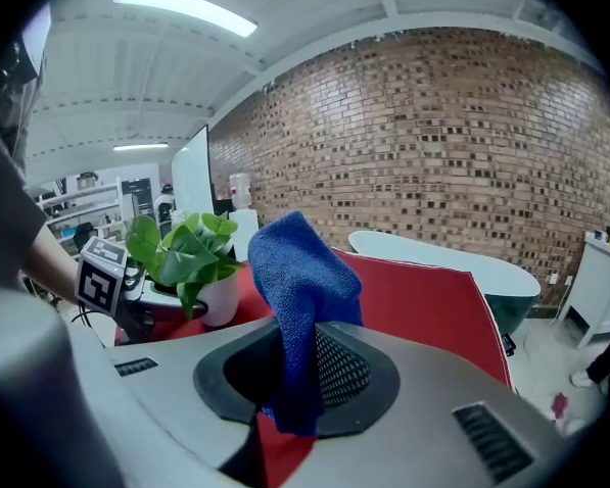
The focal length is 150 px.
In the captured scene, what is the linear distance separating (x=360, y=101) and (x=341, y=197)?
960 mm

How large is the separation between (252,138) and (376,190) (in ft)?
6.25

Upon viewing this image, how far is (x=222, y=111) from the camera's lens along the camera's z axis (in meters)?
2.20

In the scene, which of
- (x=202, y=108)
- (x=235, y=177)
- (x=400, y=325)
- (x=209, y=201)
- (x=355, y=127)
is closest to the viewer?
(x=400, y=325)

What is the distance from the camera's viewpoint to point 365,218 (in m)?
1.40

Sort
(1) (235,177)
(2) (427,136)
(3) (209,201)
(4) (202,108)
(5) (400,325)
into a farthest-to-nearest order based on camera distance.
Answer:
(4) (202,108) → (1) (235,177) → (3) (209,201) → (2) (427,136) → (5) (400,325)

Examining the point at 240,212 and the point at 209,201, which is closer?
the point at 209,201

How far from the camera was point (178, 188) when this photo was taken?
179.2cm

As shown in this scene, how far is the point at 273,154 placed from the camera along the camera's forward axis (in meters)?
1.81

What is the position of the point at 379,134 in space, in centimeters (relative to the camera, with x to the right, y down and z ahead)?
(66.0, -95.1, 110.2)

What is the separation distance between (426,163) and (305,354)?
1505mm

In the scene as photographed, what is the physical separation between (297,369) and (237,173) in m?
2.81

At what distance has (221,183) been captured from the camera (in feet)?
8.82

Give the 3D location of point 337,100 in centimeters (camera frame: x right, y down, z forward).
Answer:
(33.8, -142.5, 118.1)

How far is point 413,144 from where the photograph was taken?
0.98 m

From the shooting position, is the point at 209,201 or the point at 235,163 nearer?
the point at 209,201

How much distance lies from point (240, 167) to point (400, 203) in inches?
91.57

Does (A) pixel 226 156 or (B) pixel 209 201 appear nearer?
(B) pixel 209 201

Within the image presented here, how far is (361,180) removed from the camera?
4.332 feet

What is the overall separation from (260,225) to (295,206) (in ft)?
2.51

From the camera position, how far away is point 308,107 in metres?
1.37

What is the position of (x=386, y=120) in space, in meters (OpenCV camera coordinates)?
(0.719, -1.056, 1.031)

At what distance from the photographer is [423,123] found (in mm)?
878
